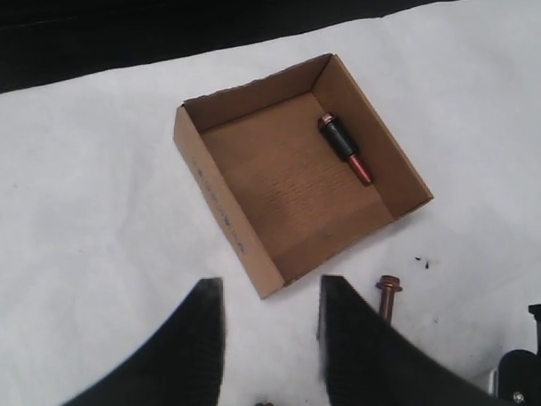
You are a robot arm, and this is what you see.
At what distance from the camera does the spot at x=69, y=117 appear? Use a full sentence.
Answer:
From the viewpoint of this photo, the spot at x=69, y=117 is 33.7 centimetres away.
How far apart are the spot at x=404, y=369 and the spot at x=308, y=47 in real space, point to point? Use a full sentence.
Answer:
The distance of the spot at x=404, y=369 from the spot at x=308, y=47 is about 39.5 centimetres.
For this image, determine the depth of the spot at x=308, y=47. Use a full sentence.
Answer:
The z-distance from the camera to the spot at x=308, y=47 is 42.6 centimetres.
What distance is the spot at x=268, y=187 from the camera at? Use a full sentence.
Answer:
From the viewpoint of this photo, the spot at x=268, y=187 is 36.0 centimetres away.
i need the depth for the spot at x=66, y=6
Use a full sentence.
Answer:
The distance from the camera to the spot at x=66, y=6 comes out to 38.0 centimetres.
